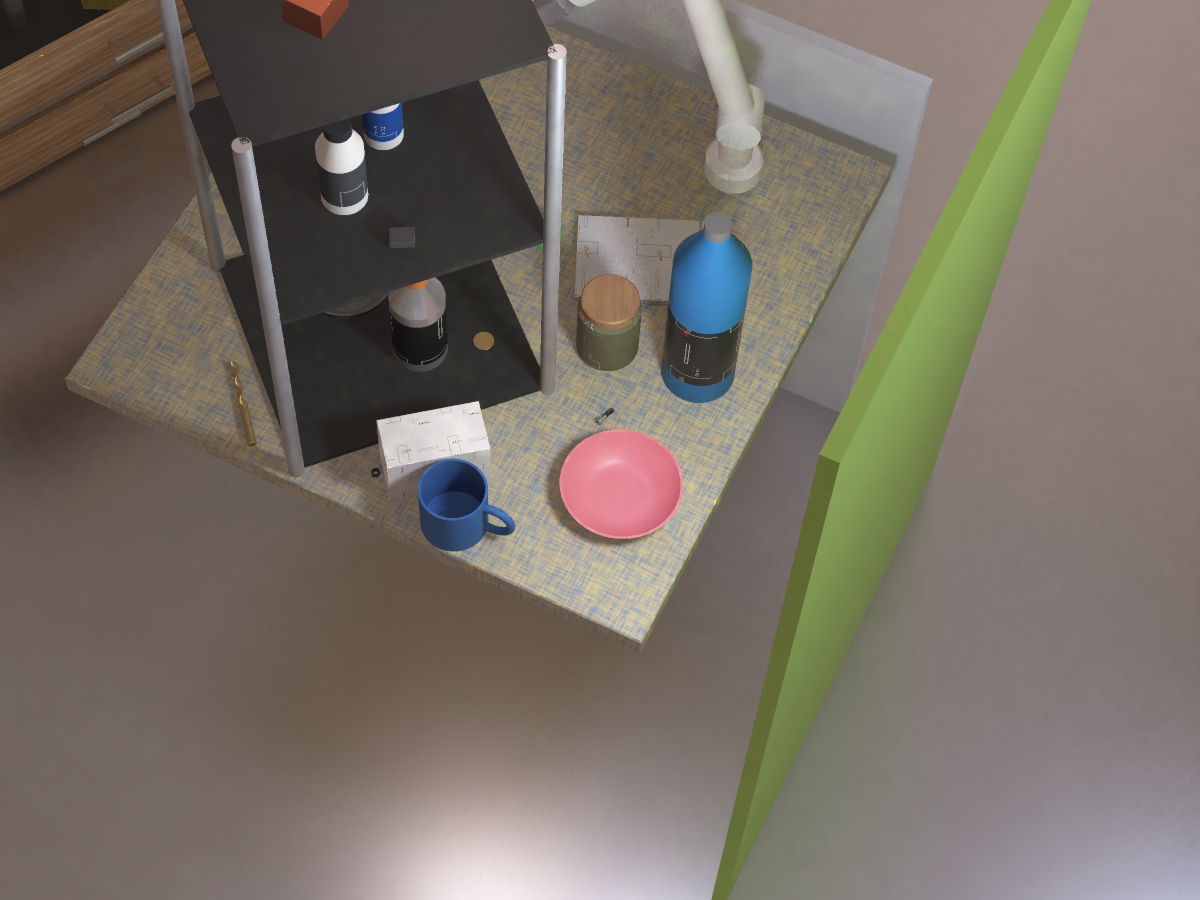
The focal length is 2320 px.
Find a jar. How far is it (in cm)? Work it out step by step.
Location: (608, 322)
Edge pixels: (606, 370), (611, 274)
Size in pixels = sqrt((611 - 606)^2 + (370 - 274)^2) = 96 px
True size ≈ 11.9 cm
Depth = focal length * true size / size in pixels = 2320 * 11.9 / 96 = 287.6 cm
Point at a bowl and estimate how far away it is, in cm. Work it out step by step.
Location: (621, 484)
Edge pixels: (560, 484), (682, 484)
Size in pixels = 682 - 560 = 122 px
True size ≈ 14.0 cm
Depth = focal length * true size / size in pixels = 2320 * 14.0 / 122 = 266.2 cm
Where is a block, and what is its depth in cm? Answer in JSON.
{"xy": [402, 237], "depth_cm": 245.3}
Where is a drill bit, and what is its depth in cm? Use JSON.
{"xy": [243, 406], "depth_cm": 271.5}
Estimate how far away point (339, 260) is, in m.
2.45
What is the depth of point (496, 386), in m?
2.74
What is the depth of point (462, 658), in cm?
332.9
